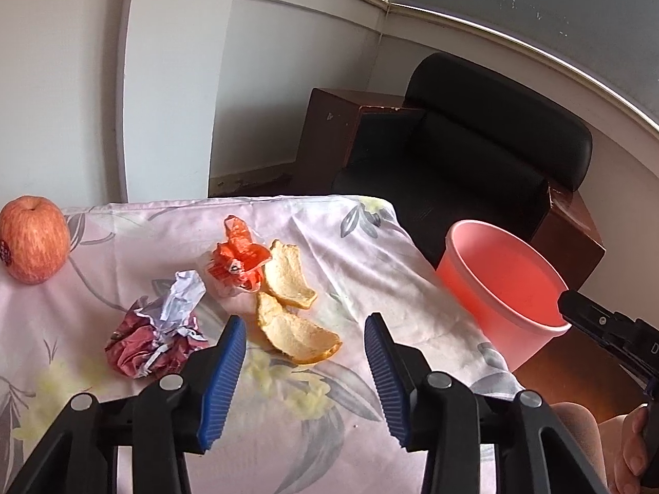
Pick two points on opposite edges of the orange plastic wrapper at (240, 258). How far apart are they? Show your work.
Real size ≈ 4.7 cm
Endpoints: (230, 286), (250, 233)
Apparent size = √((250 - 230)² + (286 - 233)²) = 57 px
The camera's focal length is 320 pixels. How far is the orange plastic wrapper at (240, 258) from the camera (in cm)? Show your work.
Depth = focal length · real size / apparent size = 320 · 4.7 / 57 = 26.4 cm
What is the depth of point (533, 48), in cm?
86.1
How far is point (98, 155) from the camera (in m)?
0.736
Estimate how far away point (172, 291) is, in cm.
20.0
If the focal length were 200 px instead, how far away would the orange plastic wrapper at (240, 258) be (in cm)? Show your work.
Depth = focal length · real size / apparent size = 200 · 4.7 / 57 = 16.5 cm
